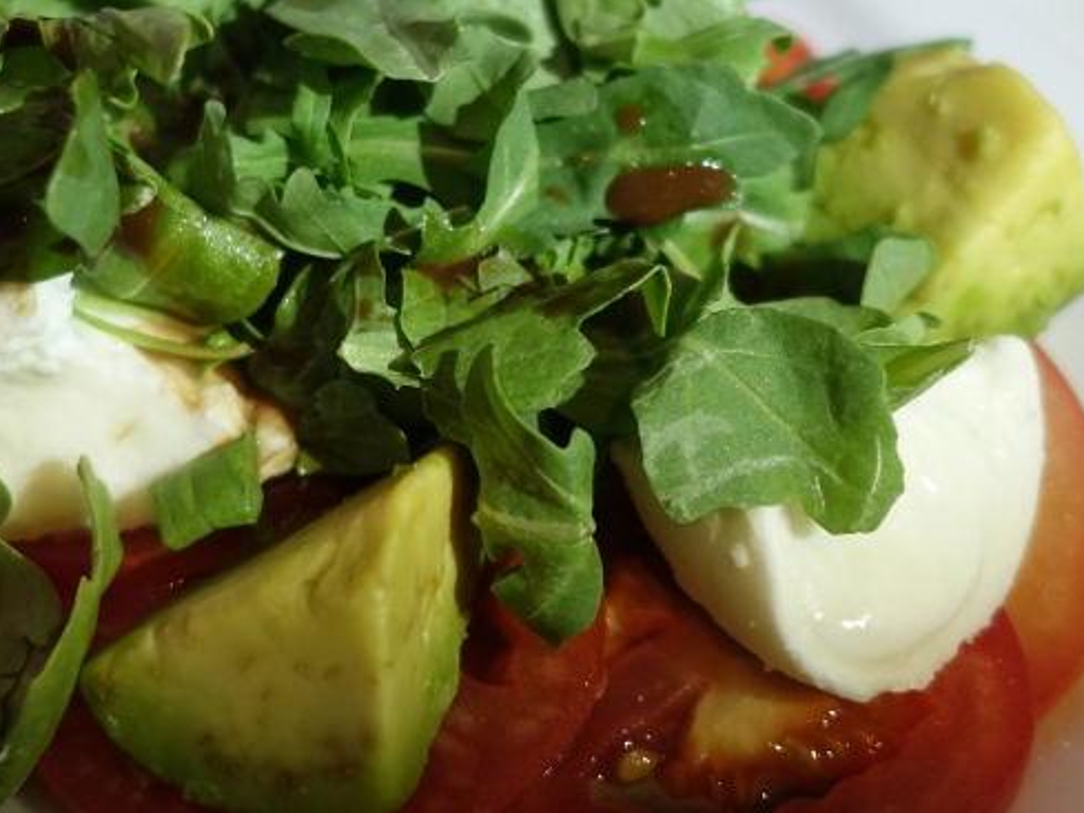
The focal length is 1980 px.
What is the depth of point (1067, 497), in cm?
27.4
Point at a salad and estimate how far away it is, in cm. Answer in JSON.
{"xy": [440, 382], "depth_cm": 24.3}
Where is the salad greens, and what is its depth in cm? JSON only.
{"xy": [329, 233], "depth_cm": 25.4}
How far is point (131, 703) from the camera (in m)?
0.237
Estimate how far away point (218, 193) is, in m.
0.254
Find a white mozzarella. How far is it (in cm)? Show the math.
Pixel: (890, 565)
Endpoints: (730, 632), (1040, 446)
Apparent size = √((1040 − 730)² + (632 − 446)²) = 362 px
Real size ≈ 4.6 cm
Distance = focal length × real size / apparent size = 1980 × 4.6 / 362 = 25.2 cm
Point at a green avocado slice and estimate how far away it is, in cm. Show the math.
Pixel: (304, 661)
Endpoints: (158, 776), (473, 532)
Apparent size = √((473 − 158)² + (776 − 532)²) = 398 px
Real size ≈ 4.7 cm
Distance = focal length × real size / apparent size = 1980 × 4.7 / 398 = 23.4 cm
